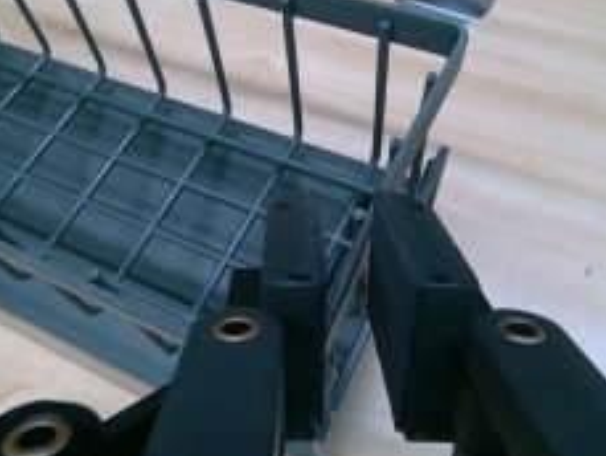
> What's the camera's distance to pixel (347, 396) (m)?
The depth is 0.192 metres.
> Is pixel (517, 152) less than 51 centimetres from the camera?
yes
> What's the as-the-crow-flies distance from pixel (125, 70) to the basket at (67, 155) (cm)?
roughly 7.2 centimetres
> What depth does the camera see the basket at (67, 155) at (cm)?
22.3 centimetres, roughly.
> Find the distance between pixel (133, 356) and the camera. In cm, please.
Pixel (133, 356) sits about 20.3 centimetres away.
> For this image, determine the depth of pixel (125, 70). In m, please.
0.276 metres.
